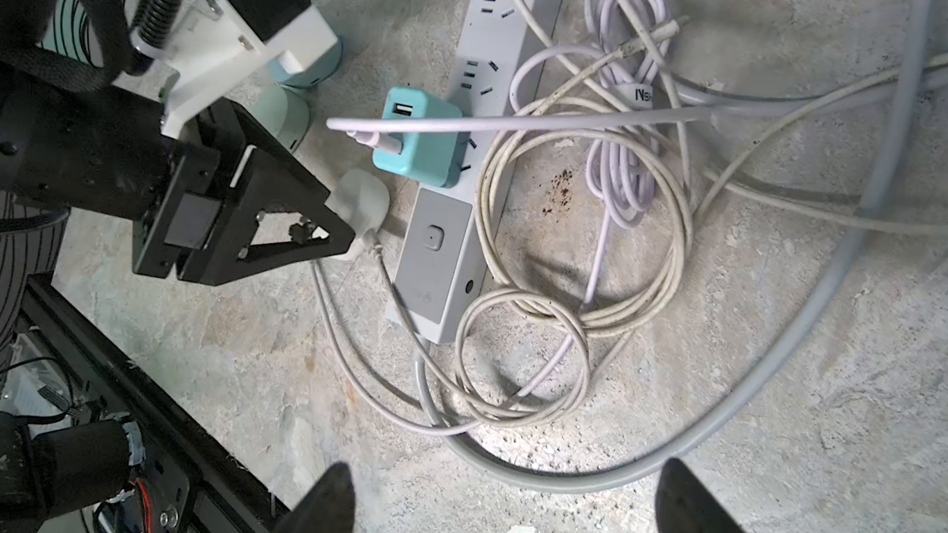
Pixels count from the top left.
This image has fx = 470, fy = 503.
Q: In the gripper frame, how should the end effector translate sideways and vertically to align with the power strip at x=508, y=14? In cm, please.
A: Shift 0.6 cm to the right and 6.5 cm up.
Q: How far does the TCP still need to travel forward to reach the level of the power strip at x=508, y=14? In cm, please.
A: Roughly 22.2 cm ahead of the tips.
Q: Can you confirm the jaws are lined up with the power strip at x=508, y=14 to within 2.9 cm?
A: no
